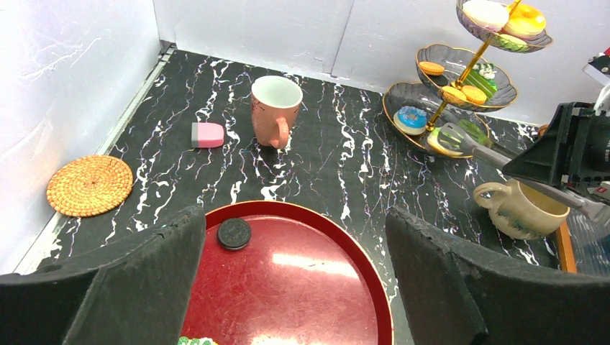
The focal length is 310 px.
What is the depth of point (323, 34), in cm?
66.7
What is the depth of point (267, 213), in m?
0.46
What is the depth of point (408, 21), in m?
0.63
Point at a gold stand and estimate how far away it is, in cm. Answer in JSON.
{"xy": [458, 83], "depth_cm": 58.7}
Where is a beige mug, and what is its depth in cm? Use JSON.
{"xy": [528, 215], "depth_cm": 47.4}
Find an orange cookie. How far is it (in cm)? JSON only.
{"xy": [433, 68], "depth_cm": 57.3}
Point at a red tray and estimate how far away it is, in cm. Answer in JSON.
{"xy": [290, 291], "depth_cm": 40.1}
